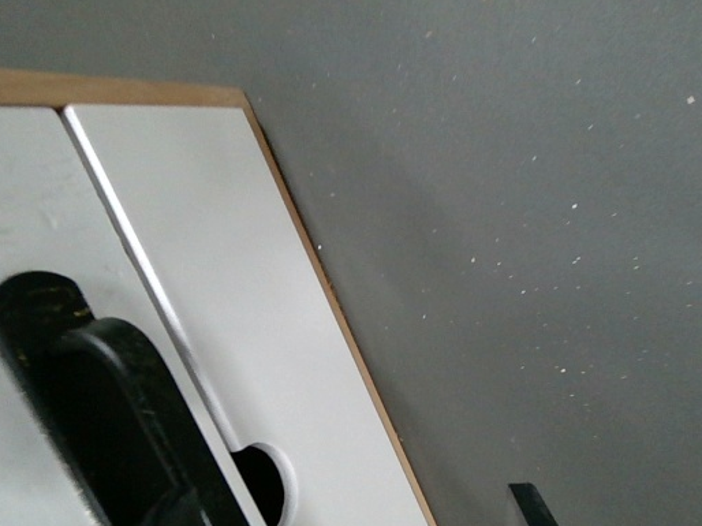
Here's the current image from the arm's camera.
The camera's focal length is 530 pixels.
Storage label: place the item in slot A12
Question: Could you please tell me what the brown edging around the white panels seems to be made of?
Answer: The brown edging seems to be made of wood or a wood-based board.

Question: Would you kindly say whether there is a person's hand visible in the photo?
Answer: No, there isn't.

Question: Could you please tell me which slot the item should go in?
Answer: The item should go in slot A12.

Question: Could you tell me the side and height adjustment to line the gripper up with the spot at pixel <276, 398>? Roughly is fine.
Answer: left 38 mm and up 22 mm

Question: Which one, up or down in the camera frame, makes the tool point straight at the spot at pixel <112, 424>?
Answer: up

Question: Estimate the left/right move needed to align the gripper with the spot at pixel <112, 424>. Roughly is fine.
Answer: left 70 mm

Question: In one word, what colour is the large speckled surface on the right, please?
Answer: Grey

